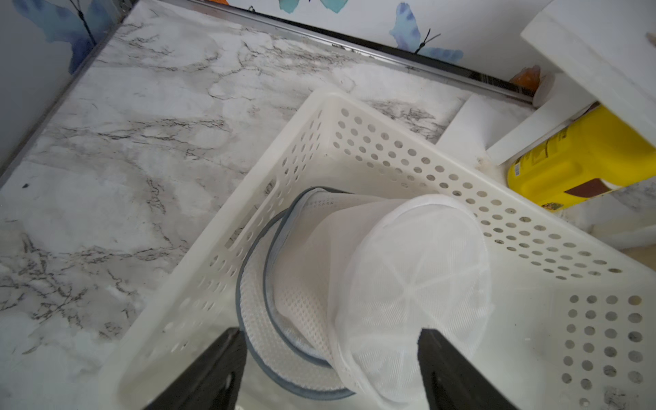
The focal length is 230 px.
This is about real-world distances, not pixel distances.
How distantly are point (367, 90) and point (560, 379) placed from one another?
1.255 ft

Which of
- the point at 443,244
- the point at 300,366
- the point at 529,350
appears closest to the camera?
the point at 443,244

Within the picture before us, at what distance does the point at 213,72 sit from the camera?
0.300 meters

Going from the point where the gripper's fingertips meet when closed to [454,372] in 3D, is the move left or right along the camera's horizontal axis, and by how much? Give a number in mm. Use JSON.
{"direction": "right", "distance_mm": 38}

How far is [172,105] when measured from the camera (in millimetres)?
274

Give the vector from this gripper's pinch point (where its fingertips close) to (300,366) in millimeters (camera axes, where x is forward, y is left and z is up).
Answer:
(99, 26, -74)

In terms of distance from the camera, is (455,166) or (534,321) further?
(534,321)

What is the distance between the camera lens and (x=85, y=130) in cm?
24.7

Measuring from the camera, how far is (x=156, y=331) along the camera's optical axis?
0.141m

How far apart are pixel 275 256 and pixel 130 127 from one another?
221mm

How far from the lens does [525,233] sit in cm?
22.8

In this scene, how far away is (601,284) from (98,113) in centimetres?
56.2

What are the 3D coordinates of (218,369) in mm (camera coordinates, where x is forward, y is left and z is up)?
(72, 35, -47)

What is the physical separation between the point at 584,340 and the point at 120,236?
1.577 ft

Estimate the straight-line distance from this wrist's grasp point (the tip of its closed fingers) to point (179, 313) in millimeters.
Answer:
120

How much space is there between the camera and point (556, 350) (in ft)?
0.795

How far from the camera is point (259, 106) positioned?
293 millimetres

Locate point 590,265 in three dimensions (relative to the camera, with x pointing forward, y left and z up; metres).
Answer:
(0.219, -0.248, -0.050)

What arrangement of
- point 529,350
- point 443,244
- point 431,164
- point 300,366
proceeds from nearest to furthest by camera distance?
point 443,244 → point 300,366 → point 431,164 → point 529,350

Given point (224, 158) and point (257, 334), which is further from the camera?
point (224, 158)

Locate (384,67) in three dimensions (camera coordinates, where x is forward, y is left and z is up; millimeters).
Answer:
(353, -82, 203)

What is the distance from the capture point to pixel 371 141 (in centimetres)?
22.9

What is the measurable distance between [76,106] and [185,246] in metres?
0.203

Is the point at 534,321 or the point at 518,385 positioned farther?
the point at 534,321

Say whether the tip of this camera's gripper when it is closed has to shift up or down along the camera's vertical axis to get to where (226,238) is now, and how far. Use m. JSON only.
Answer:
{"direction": "up", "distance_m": 0.031}

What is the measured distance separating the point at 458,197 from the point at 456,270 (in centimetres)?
9.3

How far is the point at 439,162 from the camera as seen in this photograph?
210 millimetres
